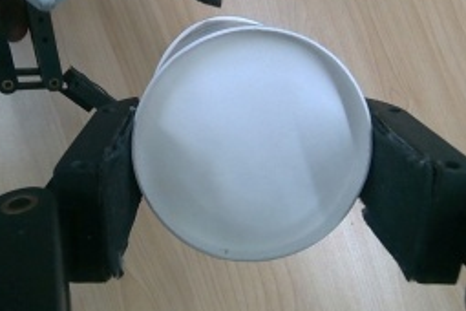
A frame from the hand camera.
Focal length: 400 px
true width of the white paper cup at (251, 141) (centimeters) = 5
